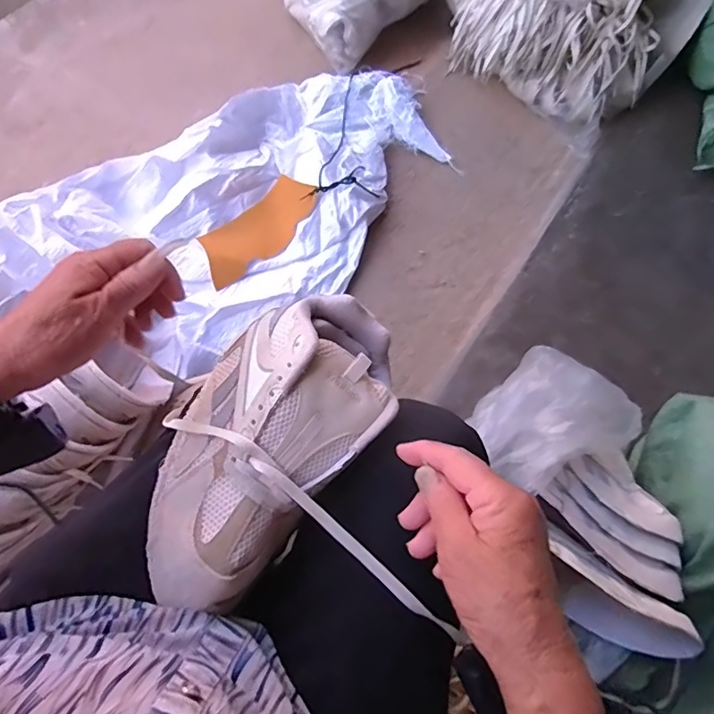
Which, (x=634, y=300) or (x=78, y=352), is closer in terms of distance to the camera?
(x=78, y=352)

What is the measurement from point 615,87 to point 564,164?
0.171m

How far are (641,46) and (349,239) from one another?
0.703 metres

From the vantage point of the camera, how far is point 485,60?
0.988 metres

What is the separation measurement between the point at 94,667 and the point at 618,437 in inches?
26.92

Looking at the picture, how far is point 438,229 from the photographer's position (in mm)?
942

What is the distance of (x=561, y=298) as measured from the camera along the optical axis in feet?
2.999

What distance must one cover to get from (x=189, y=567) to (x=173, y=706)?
88mm

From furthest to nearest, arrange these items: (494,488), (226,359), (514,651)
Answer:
(226,359), (494,488), (514,651)

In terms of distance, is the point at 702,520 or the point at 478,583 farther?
the point at 702,520

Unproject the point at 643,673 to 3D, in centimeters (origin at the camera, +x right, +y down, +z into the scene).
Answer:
(36.1, 39.8, 67.4)

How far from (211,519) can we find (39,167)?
0.902 m

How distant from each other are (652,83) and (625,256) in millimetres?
408

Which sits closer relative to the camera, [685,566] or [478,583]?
[478,583]

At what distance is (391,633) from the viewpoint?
36.5 centimetres

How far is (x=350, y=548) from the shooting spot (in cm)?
36.1

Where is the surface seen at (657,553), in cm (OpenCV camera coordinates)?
(38.2, 24.9, 67.2)

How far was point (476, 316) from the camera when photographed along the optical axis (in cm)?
89.7

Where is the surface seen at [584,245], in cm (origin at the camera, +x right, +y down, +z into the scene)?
(42.3, -20.9, 94.8)

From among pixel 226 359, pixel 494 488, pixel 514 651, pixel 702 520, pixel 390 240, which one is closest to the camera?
pixel 514 651

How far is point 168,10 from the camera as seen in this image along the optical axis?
3.652 feet

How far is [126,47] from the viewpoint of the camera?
41.92 inches

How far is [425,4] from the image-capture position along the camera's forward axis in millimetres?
1103
